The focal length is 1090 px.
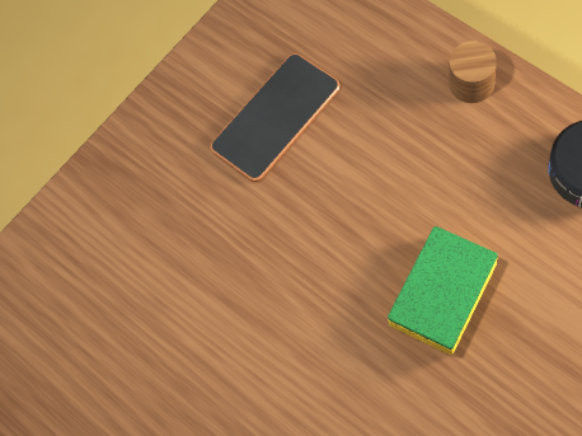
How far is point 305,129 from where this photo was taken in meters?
1.13

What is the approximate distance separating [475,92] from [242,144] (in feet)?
0.81

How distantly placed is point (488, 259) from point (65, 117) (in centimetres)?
112.9

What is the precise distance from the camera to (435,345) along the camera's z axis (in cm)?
102.1

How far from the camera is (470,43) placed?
1095 mm

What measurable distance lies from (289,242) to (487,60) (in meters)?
0.27

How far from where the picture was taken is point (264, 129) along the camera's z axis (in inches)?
44.60

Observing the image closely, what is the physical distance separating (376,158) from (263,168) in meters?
0.12

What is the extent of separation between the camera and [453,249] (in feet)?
3.40

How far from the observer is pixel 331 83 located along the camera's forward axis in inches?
44.98

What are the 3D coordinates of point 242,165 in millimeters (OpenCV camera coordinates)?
(-50, -54, 1121)

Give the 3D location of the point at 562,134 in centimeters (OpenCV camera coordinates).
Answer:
(26.6, -8.2, 105.9)

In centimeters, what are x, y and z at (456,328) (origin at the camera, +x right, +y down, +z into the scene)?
(15.3, 10.2, 101.0)

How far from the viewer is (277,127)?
1.13m

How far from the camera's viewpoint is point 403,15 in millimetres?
1170

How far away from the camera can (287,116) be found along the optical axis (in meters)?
1.14
